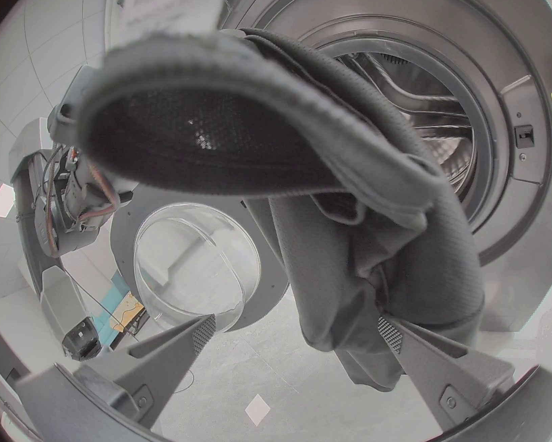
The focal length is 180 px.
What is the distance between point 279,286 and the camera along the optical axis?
39.2 cm

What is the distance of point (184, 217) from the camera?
313 millimetres

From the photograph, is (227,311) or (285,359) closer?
(227,311)

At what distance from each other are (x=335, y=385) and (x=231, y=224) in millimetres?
523

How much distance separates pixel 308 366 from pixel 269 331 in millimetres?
268

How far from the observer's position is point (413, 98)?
0.275m

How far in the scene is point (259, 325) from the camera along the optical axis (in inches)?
29.55

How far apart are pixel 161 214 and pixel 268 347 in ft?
2.104

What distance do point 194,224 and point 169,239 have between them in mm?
61

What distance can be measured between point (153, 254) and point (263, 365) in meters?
0.581

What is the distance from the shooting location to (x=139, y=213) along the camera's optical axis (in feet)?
0.944

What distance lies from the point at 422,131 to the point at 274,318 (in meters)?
0.866

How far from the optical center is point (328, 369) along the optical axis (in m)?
0.410

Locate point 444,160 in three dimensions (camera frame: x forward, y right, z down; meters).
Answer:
(0.322, 0.433, -0.166)

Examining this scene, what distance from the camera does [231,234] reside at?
1.106 ft

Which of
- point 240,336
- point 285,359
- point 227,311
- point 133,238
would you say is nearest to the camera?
point 133,238

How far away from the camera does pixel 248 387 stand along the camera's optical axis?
1.659 feet

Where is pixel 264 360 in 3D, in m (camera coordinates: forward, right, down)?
(0.576, -0.056, 0.549)

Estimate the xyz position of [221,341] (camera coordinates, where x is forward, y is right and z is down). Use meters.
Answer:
(0.808, -0.305, 0.646)

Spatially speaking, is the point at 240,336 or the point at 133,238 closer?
the point at 133,238

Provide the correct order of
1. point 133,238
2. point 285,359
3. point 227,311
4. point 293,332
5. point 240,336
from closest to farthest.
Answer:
point 133,238 < point 227,311 < point 285,359 < point 293,332 < point 240,336

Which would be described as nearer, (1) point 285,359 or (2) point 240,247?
(2) point 240,247

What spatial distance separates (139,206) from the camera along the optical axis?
0.285 meters
